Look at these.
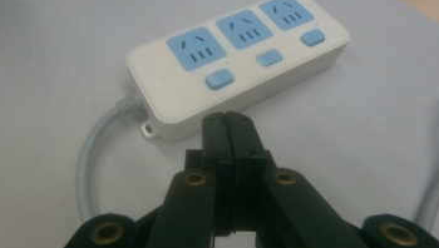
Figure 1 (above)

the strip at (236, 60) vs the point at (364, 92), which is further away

the point at (364, 92)

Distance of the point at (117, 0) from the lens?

25.4cm

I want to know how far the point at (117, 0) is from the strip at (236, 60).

14.7cm

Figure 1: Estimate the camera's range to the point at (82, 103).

20.0cm

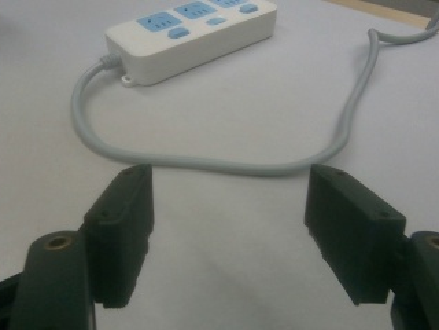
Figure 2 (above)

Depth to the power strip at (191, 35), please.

26.2cm

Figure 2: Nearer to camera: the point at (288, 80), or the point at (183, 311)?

the point at (183, 311)

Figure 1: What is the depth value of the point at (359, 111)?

22.1cm

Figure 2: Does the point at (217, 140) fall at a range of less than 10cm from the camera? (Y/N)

N

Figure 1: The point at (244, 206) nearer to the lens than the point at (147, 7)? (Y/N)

Y

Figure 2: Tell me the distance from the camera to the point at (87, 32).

32.6cm

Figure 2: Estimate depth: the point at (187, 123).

22.9cm

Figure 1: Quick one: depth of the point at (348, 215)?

18.3cm

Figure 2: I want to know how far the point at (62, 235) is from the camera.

6.6cm

